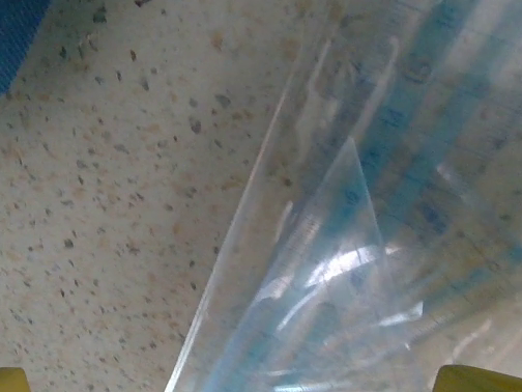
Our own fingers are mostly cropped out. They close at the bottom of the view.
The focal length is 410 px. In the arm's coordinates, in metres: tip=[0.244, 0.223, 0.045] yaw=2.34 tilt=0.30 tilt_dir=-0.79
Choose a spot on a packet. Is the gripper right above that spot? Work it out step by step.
Packet: at (347, 297)
Spot straight below the gripper: (265, 301)
Offset right in the picture ≈ 0.024 m
Offset up in the picture ≈ 0.006 m
Picture right, in the arm's axes = (cos(yaw), sin(yaw)) = (cos(2.34), sin(2.34)) = (-0.696, 0.718)
Picture up, in the arm's axes = (-sin(yaw), cos(yaw)) = (-0.718, -0.696)
Move = offset right · picture right + offset up · picture up = 0.024 · (-0.696, 0.718) + 0.006 · (-0.718, -0.696) = (-0.021, 0.013) m
Goal = tip + move = (0.244, 0.223) + (-0.021, 0.013) = (0.223, 0.236) m
Length of the move = √((-0.021)² + 0.013²) = 0.025 m
Lined up (within 0.02 m)? 0.025 ≥ 0.02, so no
